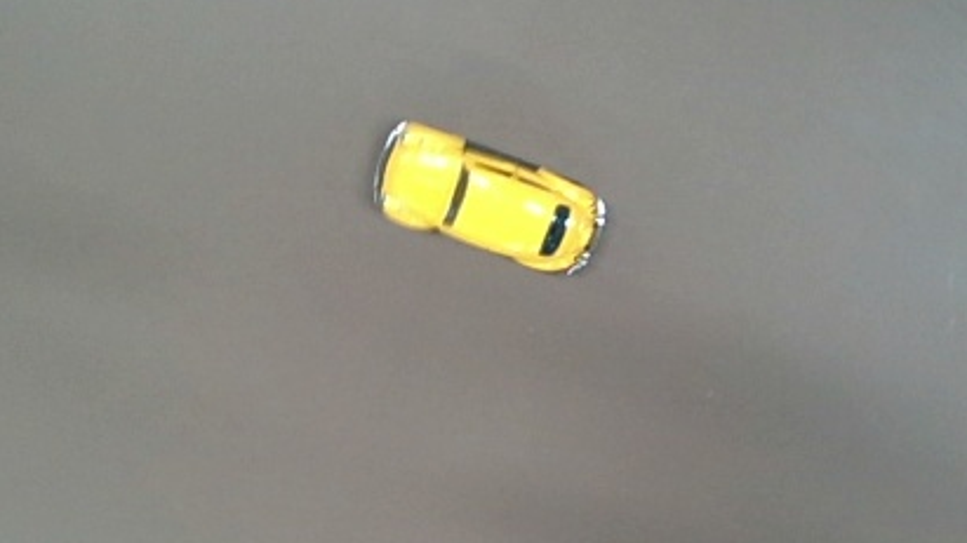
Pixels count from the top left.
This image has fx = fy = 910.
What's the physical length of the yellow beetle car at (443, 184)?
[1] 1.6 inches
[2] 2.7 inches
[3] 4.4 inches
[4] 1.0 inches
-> [3] 4.4 inches
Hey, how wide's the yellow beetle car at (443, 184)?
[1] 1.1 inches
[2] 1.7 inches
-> [2] 1.7 inches
